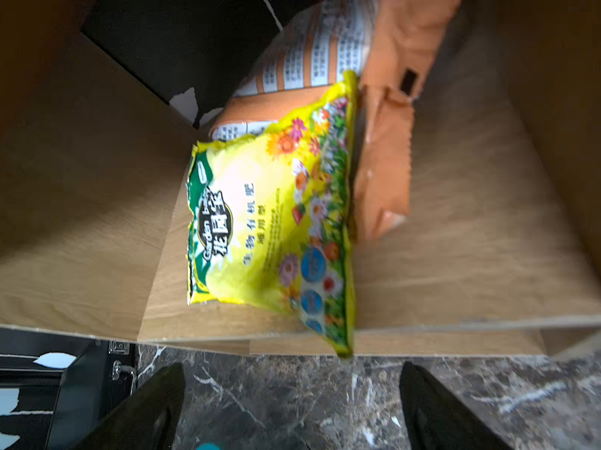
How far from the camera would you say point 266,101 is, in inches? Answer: ~5.9 inches
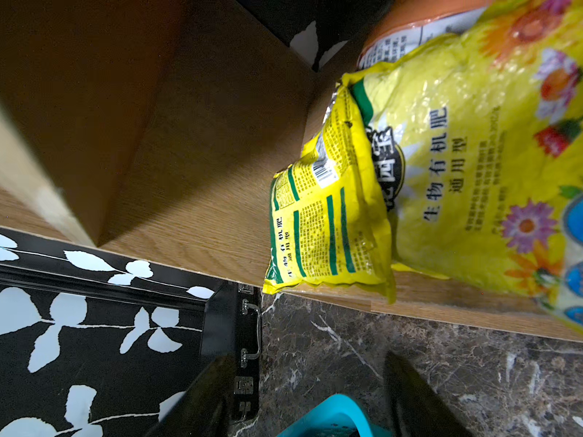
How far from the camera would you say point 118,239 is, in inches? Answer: ~7.0 inches
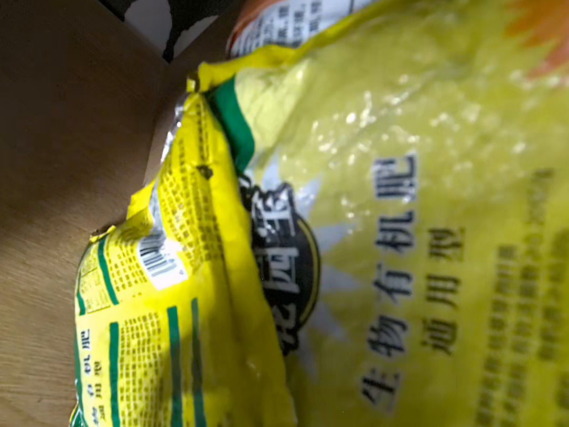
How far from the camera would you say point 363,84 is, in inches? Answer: ~3.0 inches
